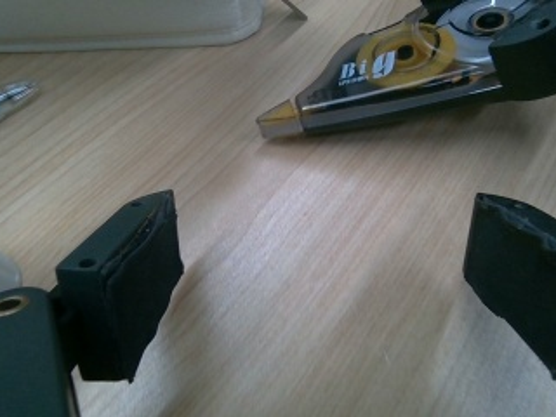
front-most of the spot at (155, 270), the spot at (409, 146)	the spot at (155, 270)
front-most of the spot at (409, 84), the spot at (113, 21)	the spot at (409, 84)
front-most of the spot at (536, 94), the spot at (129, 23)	the spot at (536, 94)
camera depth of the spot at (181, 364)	97 millimeters
